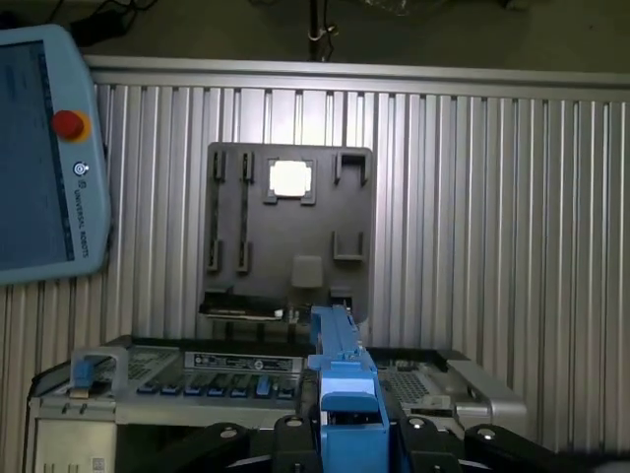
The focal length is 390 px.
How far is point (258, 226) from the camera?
47.6 cm

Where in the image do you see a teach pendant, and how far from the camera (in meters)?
[45,157], 0.453 meters

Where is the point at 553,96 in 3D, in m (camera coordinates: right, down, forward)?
(0.312, -0.189, 0.499)

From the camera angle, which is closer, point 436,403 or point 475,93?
point 436,403

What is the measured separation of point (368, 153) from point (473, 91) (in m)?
0.163

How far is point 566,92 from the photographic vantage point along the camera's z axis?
1.638ft

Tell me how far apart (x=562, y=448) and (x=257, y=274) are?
0.442 metres

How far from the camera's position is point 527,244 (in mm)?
491

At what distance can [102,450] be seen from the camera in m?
0.318

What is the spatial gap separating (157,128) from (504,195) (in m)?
0.450

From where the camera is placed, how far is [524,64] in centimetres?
136.0

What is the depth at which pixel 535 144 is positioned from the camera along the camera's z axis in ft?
1.626

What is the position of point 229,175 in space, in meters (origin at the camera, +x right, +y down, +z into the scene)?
(-0.104, -0.080, 0.477)

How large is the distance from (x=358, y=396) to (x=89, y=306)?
48.2 cm

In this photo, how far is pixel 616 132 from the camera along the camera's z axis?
0.499 meters

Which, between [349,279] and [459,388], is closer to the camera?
[459,388]

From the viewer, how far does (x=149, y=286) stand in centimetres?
48.1
